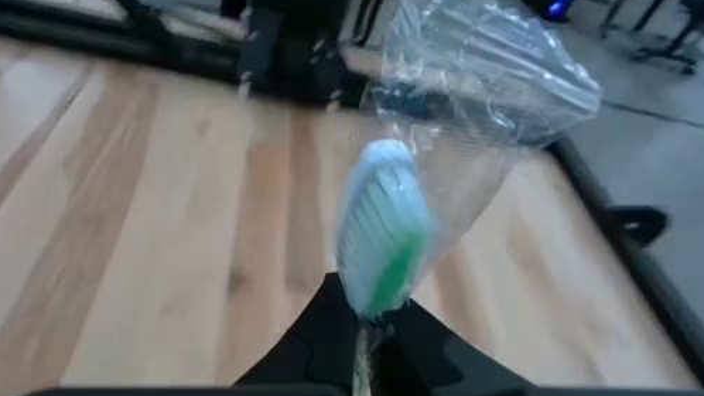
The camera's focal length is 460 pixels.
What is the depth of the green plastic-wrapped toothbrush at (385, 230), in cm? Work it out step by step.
True size ≈ 1.8 cm
Endpoints: (341, 222), (432, 239)
Size in pixels = √((432 − 341)² + (239 − 222)²) = 93 px
Distance from the camera = focal length × true size / size in pixels = 460 × 1.8 / 93 = 8.9 cm
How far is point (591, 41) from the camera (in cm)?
415.8
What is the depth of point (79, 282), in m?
0.316
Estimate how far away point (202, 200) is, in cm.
40.2
